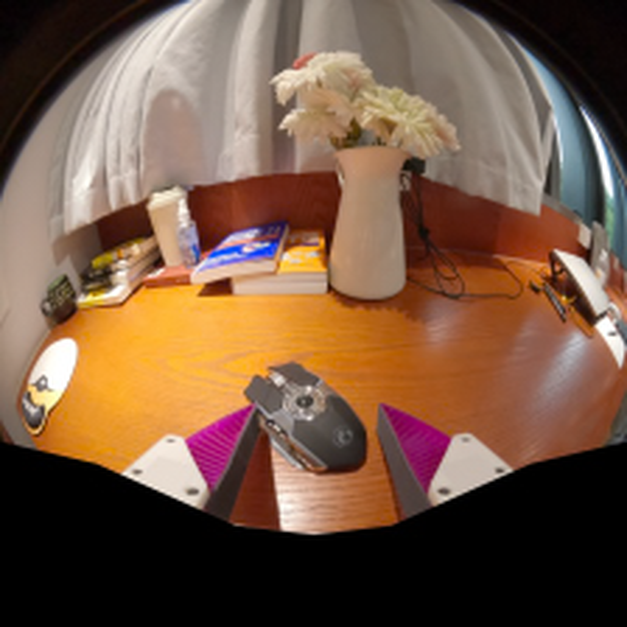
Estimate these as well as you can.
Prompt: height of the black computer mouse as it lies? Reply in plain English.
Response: Its top is 3.7cm up.

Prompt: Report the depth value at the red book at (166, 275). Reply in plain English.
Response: Close to 42.1cm.

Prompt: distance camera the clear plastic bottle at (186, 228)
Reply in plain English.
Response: I'd say 38.6cm.

